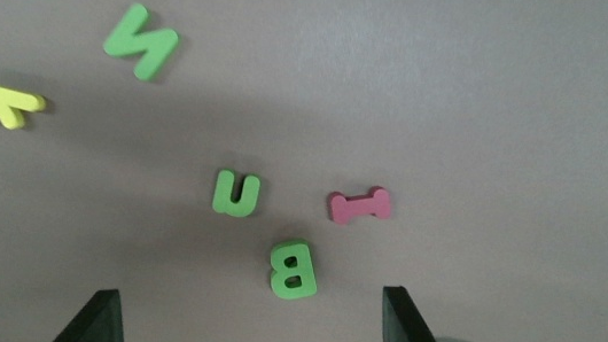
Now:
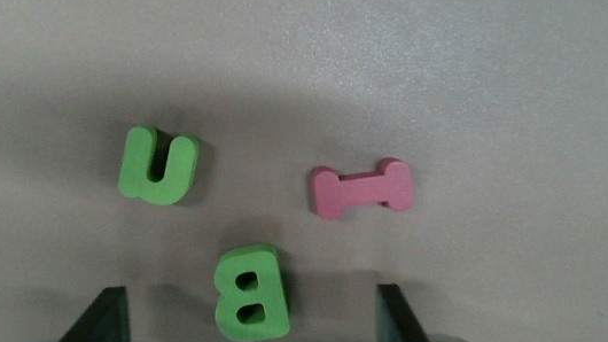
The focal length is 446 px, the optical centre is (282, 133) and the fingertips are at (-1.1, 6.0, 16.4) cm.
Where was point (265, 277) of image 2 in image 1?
[302, 259]
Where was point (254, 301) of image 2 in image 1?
[295, 274]
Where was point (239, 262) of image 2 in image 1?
[286, 250]
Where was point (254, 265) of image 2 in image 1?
[295, 252]
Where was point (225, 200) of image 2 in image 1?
[276, 211]
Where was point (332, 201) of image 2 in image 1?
[341, 213]
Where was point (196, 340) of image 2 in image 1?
[259, 297]
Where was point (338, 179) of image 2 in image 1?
[346, 200]
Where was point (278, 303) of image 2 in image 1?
[309, 275]
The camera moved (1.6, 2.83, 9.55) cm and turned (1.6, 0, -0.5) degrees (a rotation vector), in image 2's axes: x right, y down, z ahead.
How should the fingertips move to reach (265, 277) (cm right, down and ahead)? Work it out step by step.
Match in image 1: (302, 259)
Lens distortion: small
Without the rotation = (302, 259) rotated by (-1.6, 0, 0.5) degrees = (301, 273)
Disparity in x = 301 - 265 = 36 px
Pixels from centre = 301 - 282 = 19 px
Depth = (focal length · move right - pixels from centre · move ahead) / disparity = (446 · 1.6 - 19 · 9.55) / 36 = (713.6 - 181.45) / 36 = 532.15 / 36 = 14.8 cm
Right of the camera = (x - centre x) · depth / focal length = (265 - 282) · 14.8 / 446 = -0.6 cm
Down from the camera = (y - centre y) · depth / focal length = (277 - 133) · 14.8 / 446 = 4.8 cm
From the fingertips = (right, down, depth) - fingertips = (-0.6, 4.8, 14.8) - (-1.1, 6.0, 16.4) = (0.5, -1.2, -1.6) cm
Between the fingers? maybe
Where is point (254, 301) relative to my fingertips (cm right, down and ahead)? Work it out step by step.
Match in image 1: (295, 274)
Lens distortion: small
Without the rotation = (295, 274) rotated by (-1.6, 0, 0.5) degrees = (294, 288)
Disparity in x = 294 - 254 = 40 px
Pixels from centre = 294 - 282 = 12 px
Depth = (focal length · move right - pixels from centre · move ahead) / disparity = (446 · 1.6 - 12 · 9.55) / 40 = (713.6 - 114.6) / 40 = 599 / 40 = 15.0 cm
Right of the camera = (x - centre x) · depth / focal length = (254 - 282) · 15.0 / 446 = -0.9 cm
Down from the camera = (y - centre y) · depth / focal length = (301 - 133) · 15.0 / 446 = 5.7 cm
From the fingertips = (right, down, depth) - fingertips = (-0.9, 5.7, 15.0) - (-1.1, 6.0, 16.4) = (0.2, -0.3, -1.4) cm
Between the fingers? yes
